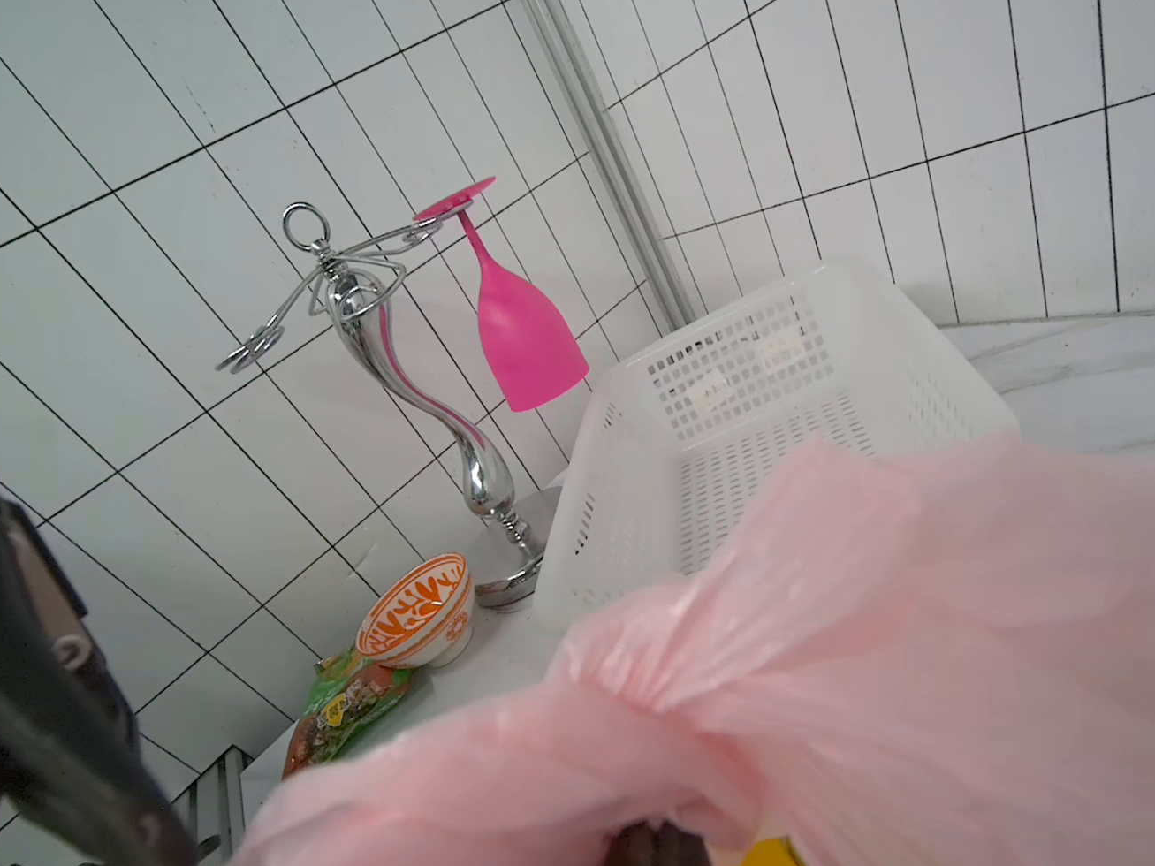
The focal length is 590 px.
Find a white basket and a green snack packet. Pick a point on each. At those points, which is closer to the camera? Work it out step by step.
White basket: at (818, 358), depth ≈ 57.7 cm
Green snack packet: at (359, 689), depth ≈ 50.7 cm
Comparison: 50.7 < 57.7
Closer: green snack packet
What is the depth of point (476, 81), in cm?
68.1
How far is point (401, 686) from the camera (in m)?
0.52
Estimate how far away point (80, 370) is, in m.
0.49
